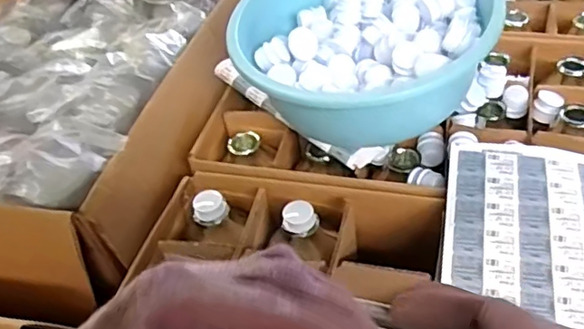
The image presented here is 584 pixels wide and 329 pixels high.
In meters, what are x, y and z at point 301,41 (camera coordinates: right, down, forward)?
(0.013, -0.172, 0.815)

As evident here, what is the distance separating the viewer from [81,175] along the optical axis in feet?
2.479

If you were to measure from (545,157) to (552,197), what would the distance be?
63mm

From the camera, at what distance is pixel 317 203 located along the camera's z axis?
765 millimetres

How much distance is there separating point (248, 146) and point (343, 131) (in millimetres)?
157

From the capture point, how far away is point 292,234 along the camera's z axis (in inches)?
28.93

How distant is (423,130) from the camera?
77.7 centimetres

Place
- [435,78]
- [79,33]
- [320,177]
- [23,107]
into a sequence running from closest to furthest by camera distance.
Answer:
[435,78]
[320,177]
[23,107]
[79,33]

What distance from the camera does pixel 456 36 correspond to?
0.711 metres

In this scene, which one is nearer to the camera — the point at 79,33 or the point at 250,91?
the point at 250,91

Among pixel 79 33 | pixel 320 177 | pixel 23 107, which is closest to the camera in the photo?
pixel 320 177

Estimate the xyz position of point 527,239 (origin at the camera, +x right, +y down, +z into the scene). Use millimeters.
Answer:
(264, 84, 646)

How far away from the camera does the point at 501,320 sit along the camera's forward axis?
0.223 metres

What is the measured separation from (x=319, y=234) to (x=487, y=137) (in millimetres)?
268

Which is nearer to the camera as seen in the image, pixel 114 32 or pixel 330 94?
pixel 330 94

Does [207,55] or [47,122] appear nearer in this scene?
[47,122]

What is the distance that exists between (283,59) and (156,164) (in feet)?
0.734

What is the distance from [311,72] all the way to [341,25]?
102 mm

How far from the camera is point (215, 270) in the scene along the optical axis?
0.244 metres

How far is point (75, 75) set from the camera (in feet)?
2.951

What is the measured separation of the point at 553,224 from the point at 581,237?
0.033 meters

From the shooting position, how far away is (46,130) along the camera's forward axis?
0.780 meters

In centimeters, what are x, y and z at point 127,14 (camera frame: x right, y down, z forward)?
(-29.1, -26.5, 105.1)
